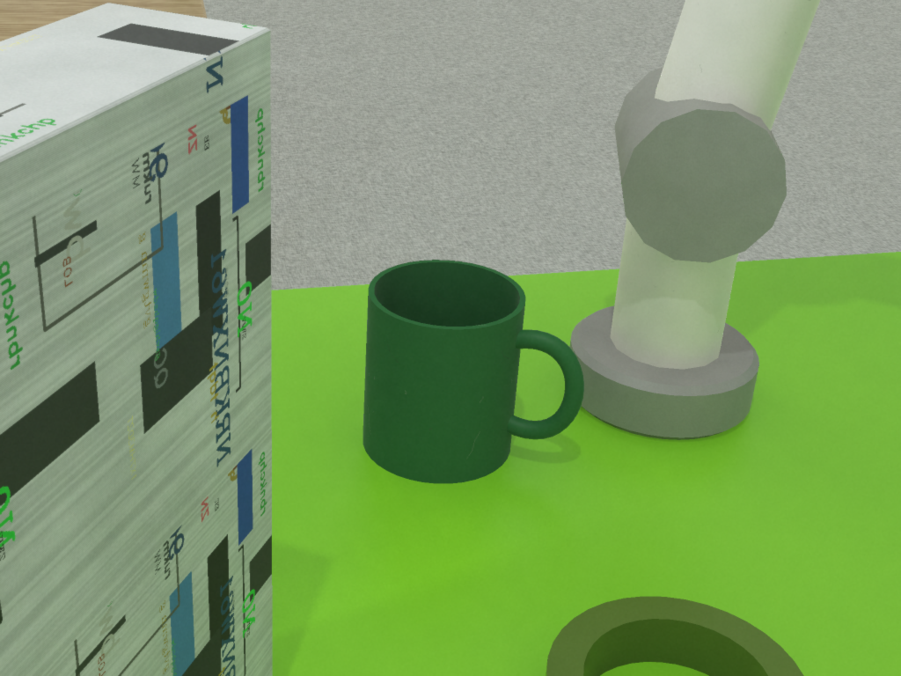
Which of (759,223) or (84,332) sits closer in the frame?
(84,332)

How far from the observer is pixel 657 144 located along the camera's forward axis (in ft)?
2.079

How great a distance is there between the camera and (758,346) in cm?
81.5

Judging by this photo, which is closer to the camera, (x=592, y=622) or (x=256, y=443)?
(x=256, y=443)

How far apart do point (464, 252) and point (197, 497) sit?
6.975ft

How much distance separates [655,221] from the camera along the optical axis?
65.3 cm

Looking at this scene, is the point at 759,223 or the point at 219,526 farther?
the point at 759,223

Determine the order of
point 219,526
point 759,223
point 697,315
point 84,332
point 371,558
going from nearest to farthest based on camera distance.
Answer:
point 84,332
point 219,526
point 371,558
point 759,223
point 697,315

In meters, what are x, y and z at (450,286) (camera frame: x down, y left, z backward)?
(-0.028, 0.000, -0.687)

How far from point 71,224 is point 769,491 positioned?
465 mm

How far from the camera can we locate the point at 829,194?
292.6cm

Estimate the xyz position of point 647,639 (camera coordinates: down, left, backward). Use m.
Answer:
(0.129, -0.084, -0.539)

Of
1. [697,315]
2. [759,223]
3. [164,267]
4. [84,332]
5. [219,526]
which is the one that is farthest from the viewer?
[697,315]

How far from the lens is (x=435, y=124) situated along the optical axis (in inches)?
125.75

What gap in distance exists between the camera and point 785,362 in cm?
79.8

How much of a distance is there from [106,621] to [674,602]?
0.274 meters

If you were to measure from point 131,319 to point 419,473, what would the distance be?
0.336 meters

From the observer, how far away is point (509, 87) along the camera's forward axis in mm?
3521

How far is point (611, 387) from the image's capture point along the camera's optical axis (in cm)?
70.2

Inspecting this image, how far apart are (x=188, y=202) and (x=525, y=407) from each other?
0.404 metres

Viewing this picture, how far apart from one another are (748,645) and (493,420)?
183mm

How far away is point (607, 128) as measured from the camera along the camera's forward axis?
3.259 metres

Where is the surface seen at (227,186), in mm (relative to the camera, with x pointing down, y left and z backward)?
(-44, 65, -368)
